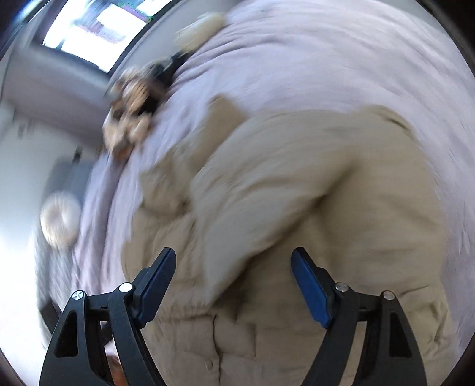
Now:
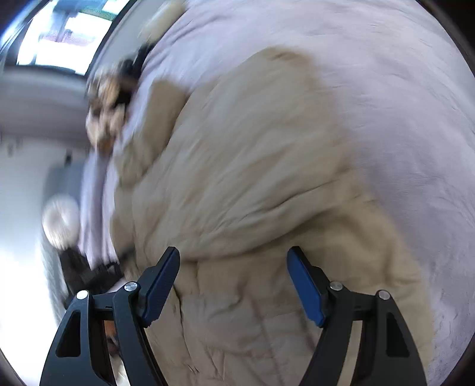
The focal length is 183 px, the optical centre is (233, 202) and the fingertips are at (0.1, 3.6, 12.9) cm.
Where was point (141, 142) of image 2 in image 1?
[185, 168]
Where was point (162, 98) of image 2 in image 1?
[224, 119]
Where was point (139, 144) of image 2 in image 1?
[182, 170]
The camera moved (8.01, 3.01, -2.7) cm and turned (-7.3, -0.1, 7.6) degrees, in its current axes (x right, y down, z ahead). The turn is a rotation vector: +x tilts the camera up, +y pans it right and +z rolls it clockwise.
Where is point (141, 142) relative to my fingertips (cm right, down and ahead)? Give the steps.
Same point in image 1: (185, 168)
Lens distortion: too large to triangulate
Depth ≈ 24.9 cm
Right of the camera ≈ -14.3 cm
Down from the camera ≈ -9.3 cm
From the fingertips = (right, down, depth) − fingertips = (-14.3, -9.3, 24.9) − (0.1, 3.6, 12.9) = (-14.4, -12.9, 12.0) cm
Is that point where the fingertips would close? no
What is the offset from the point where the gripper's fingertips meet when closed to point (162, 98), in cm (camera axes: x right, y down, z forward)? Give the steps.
Same point in image 1: (224, 119)
Lens distortion: too large to triangulate
Depth ≈ 22.2 cm
Right of the camera ≈ -10.3 cm
Down from the camera ≈ -15.3 cm
From the fingertips = (right, down, depth) − fingertips = (-10.3, -15.3, 22.2) − (0.1, 3.6, 12.9) = (-10.4, -18.9, 9.3) cm
Is that point where the fingertips would close? no
